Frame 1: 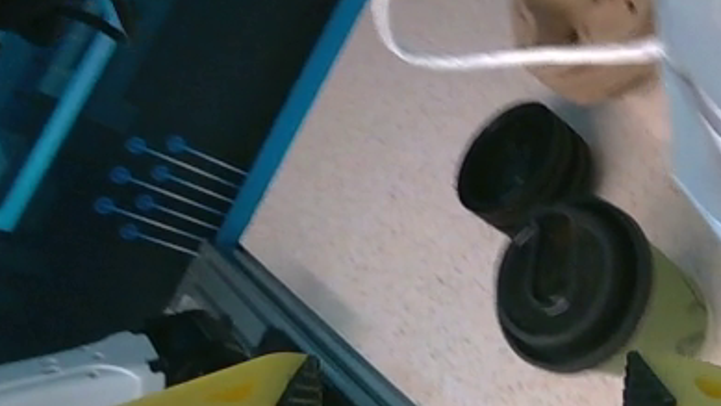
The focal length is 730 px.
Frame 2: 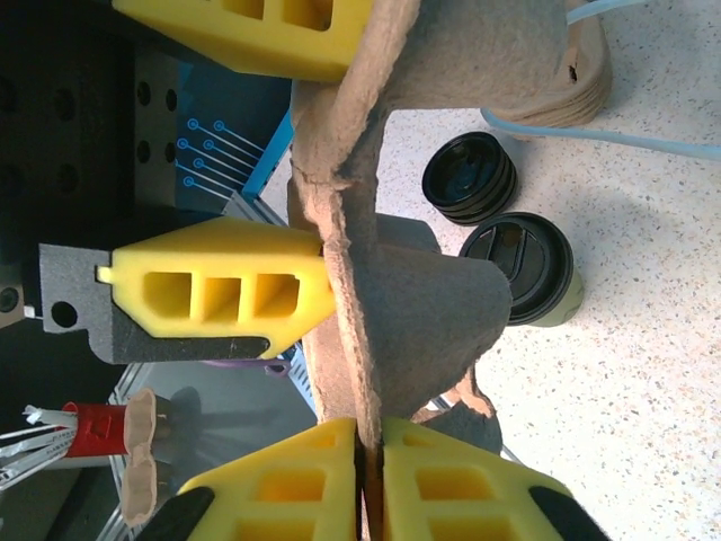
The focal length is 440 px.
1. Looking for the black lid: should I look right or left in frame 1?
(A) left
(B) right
(B)
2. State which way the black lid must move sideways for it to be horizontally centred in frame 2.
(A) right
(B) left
(B)
